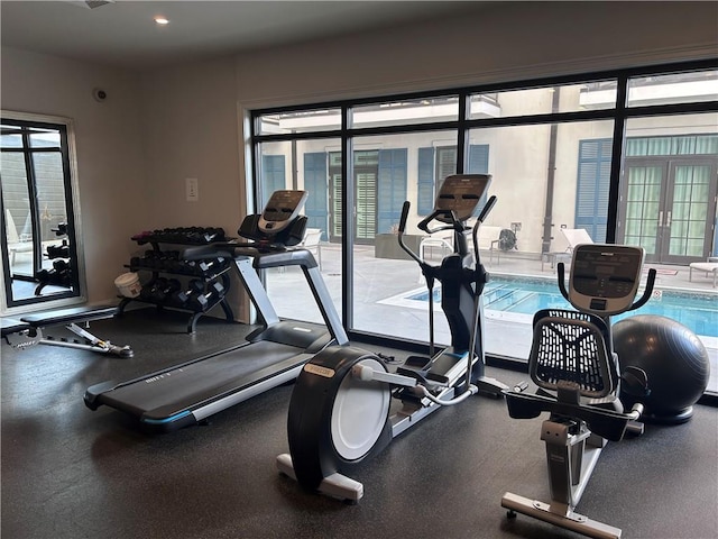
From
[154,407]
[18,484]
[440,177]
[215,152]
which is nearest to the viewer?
[18,484]

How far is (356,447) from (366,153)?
9.75ft

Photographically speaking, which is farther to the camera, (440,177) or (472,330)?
(440,177)

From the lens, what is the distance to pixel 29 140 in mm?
5594

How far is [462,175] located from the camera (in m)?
3.38

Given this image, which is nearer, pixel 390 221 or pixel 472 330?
pixel 472 330

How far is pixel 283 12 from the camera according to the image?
4012 mm

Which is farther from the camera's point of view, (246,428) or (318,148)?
(318,148)

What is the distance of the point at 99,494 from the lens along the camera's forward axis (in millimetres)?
2498

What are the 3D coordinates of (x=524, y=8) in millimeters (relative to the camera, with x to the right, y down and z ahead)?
(1189, -1875, 3732)

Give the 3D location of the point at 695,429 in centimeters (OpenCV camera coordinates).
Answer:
(205, 98, 317)

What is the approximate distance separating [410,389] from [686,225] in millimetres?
2293

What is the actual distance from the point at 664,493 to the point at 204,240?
14.5 feet

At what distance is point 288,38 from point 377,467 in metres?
3.74

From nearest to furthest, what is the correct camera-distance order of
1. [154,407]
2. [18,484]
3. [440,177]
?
[18,484] < [154,407] < [440,177]

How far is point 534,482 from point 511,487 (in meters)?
0.13

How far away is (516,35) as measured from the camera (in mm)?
3789

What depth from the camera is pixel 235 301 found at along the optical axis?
19.1ft

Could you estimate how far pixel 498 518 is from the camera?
2.34 metres

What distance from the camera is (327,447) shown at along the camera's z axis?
2436 mm

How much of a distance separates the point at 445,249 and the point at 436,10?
75.9 inches

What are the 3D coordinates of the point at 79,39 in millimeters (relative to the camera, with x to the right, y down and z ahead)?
(-2613, -2141, 4848)

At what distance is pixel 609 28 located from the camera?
346cm
